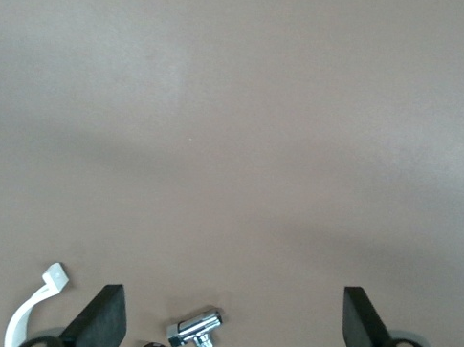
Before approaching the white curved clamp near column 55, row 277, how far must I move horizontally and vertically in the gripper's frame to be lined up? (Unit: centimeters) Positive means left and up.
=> 20.5, -7.6
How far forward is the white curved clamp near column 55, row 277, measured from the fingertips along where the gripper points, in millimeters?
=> 222
